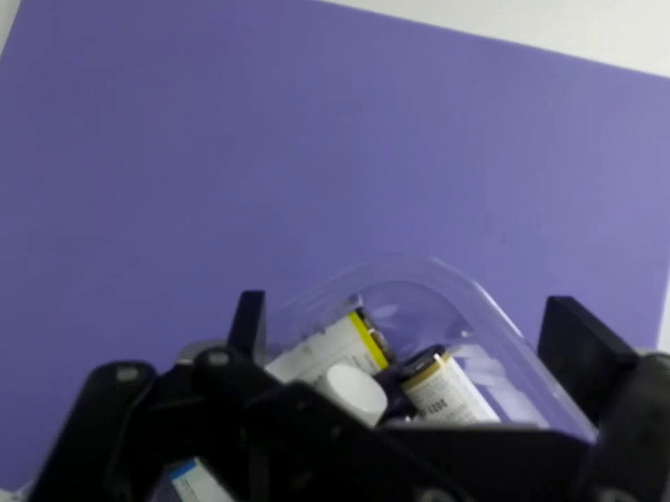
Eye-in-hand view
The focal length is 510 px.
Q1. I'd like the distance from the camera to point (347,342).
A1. about 16.3 cm

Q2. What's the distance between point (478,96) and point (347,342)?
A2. about 14.5 cm

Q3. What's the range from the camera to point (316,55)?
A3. about 24.8 cm

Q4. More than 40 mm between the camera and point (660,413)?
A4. yes

